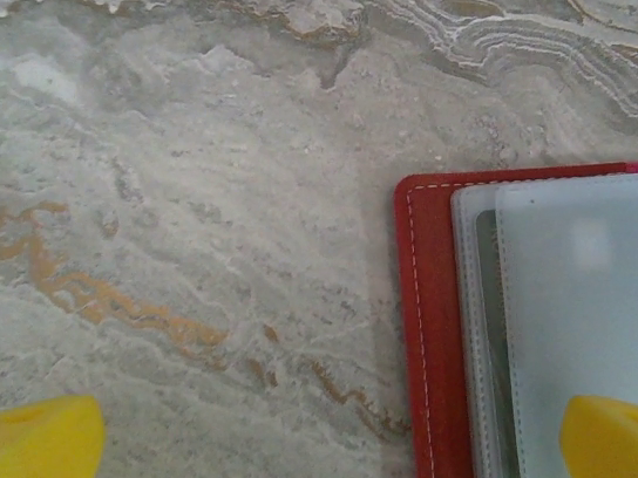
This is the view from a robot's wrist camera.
Relative to the camera, the darker strip at (491, 320) sits at a depth of 10.6 centimeters.
The scene depth at the pale stitching at (421, 355) is 10.8 centimeters.
In this image, the depth of the point at (588, 328) is roughly 10.7 centimeters.
The pale stitching at (421, 355) and the darker strip at (491, 320) are 1.8 centimeters apart.
From where the picture was taken, the point at (384, 39) is about 11.7 centimeters away.
In camera coordinates, the point at (303, 207) has a depth of 11.3 centimeters.
